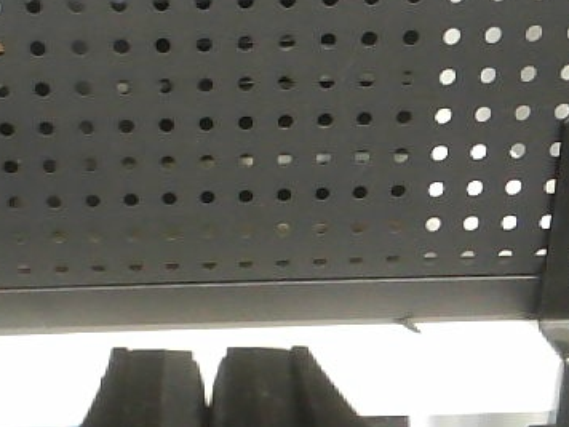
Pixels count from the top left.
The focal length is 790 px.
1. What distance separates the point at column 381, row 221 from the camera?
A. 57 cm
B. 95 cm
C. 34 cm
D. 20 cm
C.
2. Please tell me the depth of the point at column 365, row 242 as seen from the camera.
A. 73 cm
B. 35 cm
B.
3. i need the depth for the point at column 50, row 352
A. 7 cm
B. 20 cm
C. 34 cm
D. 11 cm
C.
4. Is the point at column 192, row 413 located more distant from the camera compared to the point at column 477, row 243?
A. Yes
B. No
B.
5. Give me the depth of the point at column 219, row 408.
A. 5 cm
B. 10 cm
B.
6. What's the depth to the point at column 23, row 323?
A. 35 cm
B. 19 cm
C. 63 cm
A.
